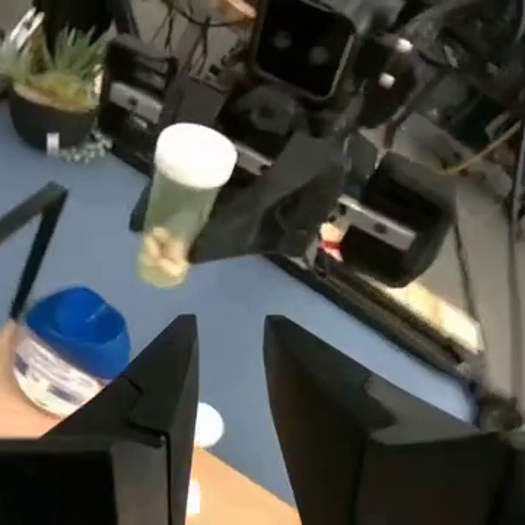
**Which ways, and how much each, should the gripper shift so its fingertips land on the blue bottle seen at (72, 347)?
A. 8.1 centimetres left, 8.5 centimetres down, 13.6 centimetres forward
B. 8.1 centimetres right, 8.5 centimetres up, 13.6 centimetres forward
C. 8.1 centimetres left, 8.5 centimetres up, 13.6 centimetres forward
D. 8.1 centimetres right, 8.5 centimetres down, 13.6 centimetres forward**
A

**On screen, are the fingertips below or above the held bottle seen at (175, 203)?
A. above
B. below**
B

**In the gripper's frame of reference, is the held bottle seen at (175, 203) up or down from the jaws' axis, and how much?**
1.6 centimetres up

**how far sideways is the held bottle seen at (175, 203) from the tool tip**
1.8 centimetres left

